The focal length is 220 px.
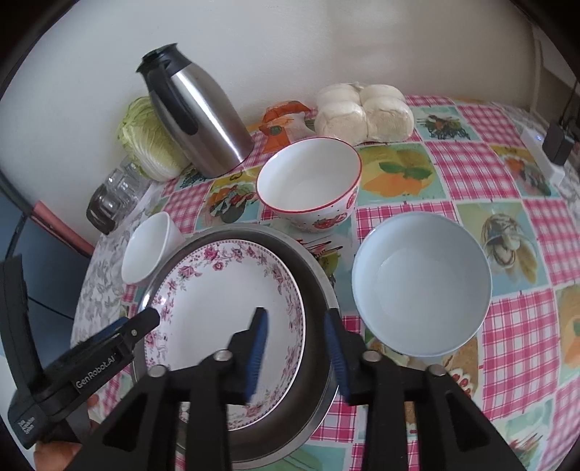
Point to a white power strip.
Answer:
[541, 151]

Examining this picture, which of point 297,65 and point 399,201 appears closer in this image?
point 399,201

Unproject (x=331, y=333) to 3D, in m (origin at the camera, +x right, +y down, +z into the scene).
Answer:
(0.017, 0.037, 0.100)

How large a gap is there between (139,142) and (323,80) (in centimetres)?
40.1

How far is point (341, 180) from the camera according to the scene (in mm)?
245

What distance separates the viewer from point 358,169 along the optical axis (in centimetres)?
19.7

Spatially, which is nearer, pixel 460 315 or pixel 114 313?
pixel 460 315

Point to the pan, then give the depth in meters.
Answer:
(315, 286), 0.164 meters

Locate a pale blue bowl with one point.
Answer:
[421, 283]

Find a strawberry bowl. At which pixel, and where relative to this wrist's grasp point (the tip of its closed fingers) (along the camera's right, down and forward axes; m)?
(307, 180), offset (0.016, -0.133, 0.149)

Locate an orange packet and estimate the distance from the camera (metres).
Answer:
[283,120], 0.323 metres

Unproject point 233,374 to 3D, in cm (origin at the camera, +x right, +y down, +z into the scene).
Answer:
(-2.2, 4.4, 7.1)

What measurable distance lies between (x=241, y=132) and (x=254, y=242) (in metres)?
0.268

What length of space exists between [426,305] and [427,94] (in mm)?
487

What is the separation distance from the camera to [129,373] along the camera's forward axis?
24.6cm

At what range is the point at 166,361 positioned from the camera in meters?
0.190

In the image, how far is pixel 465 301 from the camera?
0.437ft

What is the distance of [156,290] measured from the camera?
21.9 cm

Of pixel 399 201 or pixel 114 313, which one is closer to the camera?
pixel 399 201

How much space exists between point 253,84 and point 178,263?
1.383ft

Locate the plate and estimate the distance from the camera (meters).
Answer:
(218, 300), 0.221 meters

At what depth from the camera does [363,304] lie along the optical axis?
152mm

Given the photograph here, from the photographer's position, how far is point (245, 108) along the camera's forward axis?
437 millimetres
